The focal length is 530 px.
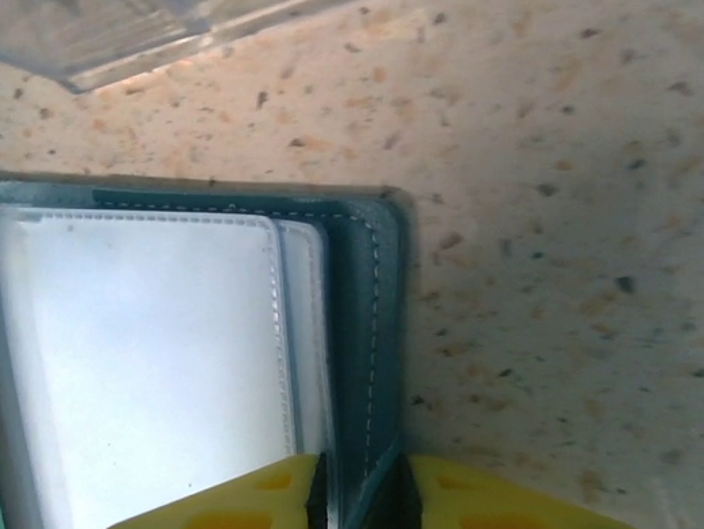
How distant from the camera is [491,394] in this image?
8.6cm

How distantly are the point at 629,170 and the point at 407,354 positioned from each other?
0.043 metres

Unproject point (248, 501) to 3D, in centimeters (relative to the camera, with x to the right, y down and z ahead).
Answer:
(-1.4, 3.3, 7.2)

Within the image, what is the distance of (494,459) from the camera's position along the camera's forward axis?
89 mm

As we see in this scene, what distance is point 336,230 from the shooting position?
8.5 centimetres

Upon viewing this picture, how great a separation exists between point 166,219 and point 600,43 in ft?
0.230

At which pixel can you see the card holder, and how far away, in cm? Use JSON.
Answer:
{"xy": [139, 359], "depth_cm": 9.7}

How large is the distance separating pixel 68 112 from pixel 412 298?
0.072 meters

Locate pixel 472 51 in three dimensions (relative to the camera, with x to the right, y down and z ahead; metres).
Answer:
(0.017, -0.030, 0.075)

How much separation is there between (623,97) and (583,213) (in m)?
0.016

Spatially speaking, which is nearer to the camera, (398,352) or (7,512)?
(398,352)

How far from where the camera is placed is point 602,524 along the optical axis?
2.52 inches

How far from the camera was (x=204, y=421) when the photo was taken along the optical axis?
0.315 feet

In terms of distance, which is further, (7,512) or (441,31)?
(7,512)

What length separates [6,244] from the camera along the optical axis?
0.330 feet

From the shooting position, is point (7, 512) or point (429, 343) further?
point (7, 512)

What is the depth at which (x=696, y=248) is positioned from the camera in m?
0.072

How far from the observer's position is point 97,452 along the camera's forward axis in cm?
10.6
